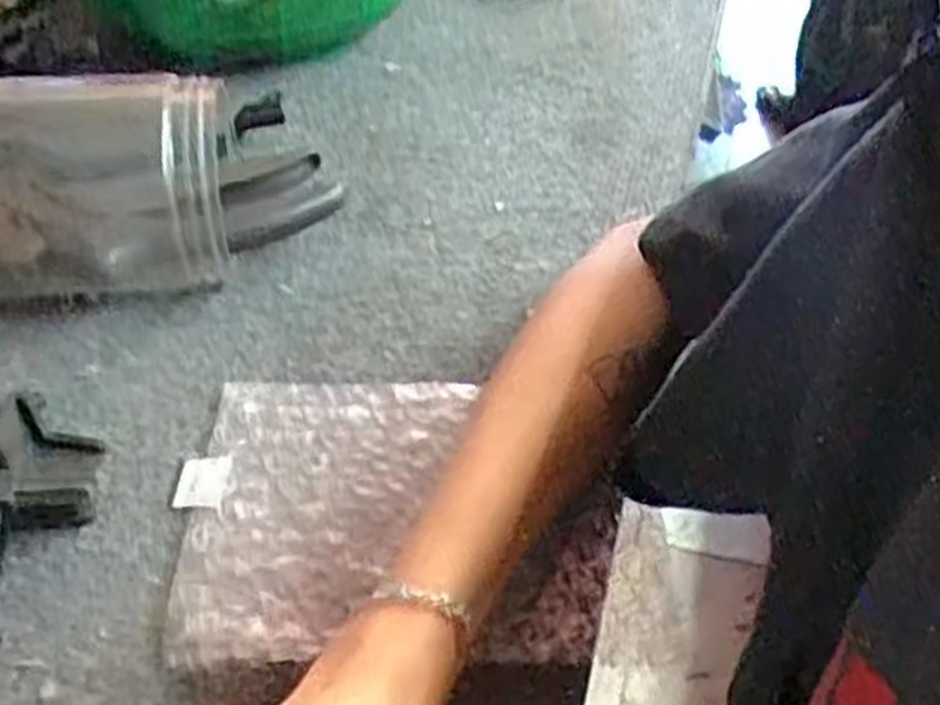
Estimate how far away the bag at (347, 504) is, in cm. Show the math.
Edges: (183, 526), (616, 526)
True span ≈ 16.4 cm
Span in pixels = 616 − 183 = 433 px
Focal length ≈ 1040 px
Distance = focal length × true span / span in pixels = 1040 × 16.4 / 433 = 39.4 cm
